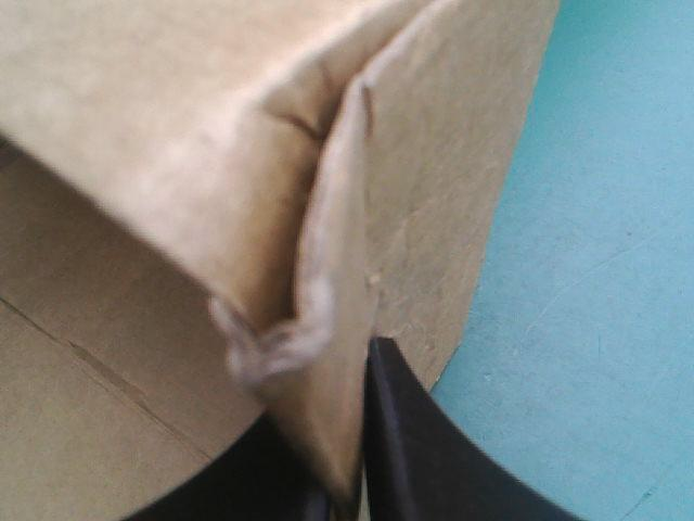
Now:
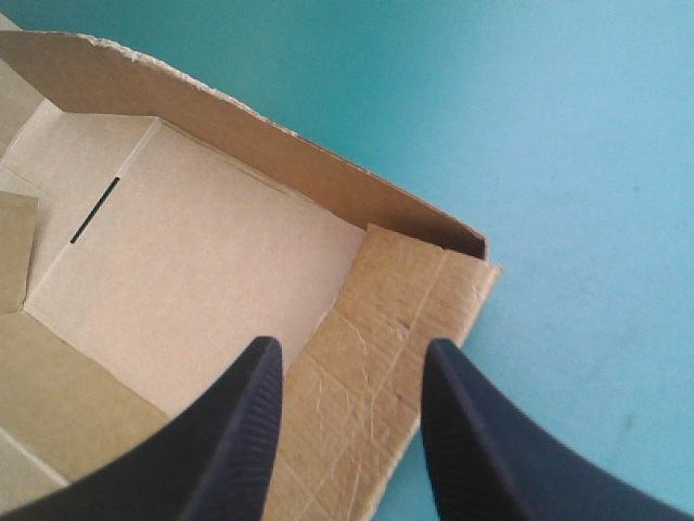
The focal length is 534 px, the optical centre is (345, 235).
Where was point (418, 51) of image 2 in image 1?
out of view
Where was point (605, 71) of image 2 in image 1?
out of view
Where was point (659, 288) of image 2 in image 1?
out of view
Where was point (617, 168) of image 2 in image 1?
out of view
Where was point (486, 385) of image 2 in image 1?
on the gripper
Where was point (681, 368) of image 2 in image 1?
out of view
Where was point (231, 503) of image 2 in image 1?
on the gripper
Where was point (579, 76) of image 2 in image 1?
out of view
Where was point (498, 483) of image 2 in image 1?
on the gripper
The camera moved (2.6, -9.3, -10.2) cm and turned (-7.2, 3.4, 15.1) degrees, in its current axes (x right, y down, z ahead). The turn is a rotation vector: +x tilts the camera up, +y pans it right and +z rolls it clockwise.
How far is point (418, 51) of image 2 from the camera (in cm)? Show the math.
In image 1: out of view, so can't triangulate
Depth by eye ≈ 38.6 cm
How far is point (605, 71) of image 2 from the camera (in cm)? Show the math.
In image 1: out of view, so can't triangulate
Depth by eye ≈ 35.7 cm
